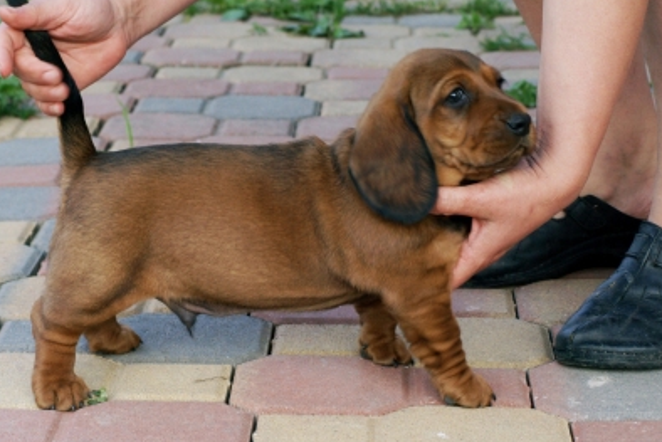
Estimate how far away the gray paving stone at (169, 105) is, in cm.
507.4
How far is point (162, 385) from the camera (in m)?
3.13
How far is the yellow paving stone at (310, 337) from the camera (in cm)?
337.7
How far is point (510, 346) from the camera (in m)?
3.31
